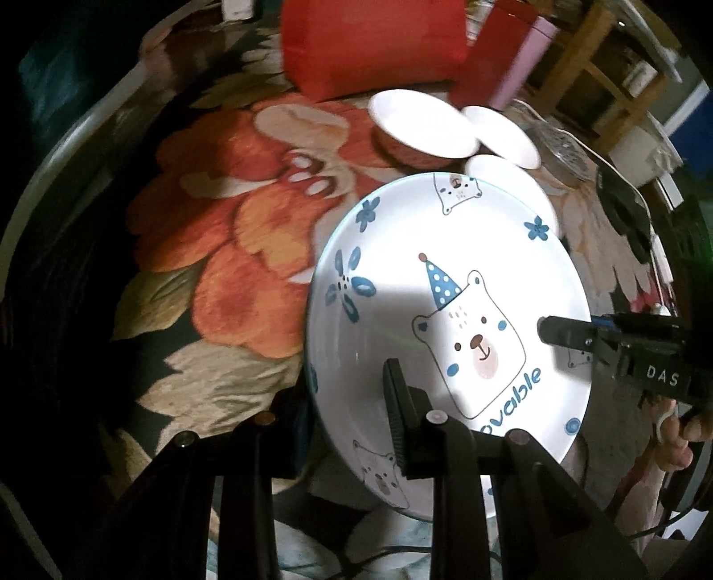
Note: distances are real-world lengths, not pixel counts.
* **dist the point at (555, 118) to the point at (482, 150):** 20.3 in
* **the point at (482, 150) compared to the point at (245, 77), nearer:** the point at (482, 150)
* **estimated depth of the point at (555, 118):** 17.5 in
